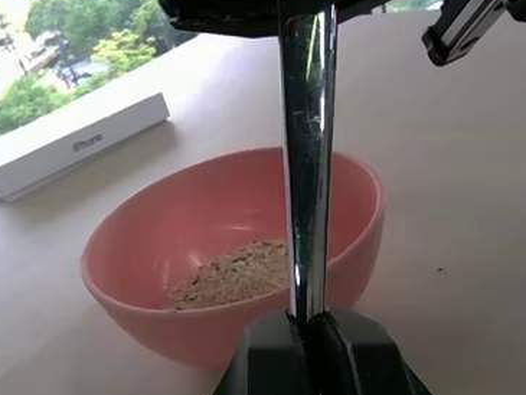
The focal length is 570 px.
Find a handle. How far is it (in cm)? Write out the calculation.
Location: (304, 150)
Edges: (307, 13), (307, 323)
Apparent size = 323 - 13 = 310 px
True size ≈ 5.2 cm
Distance = focal length * true size / apparent size = 570 * 5.2 / 310 = 9.6 cm
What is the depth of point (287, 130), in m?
0.100
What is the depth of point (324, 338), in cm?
8.3
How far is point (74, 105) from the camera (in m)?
0.609
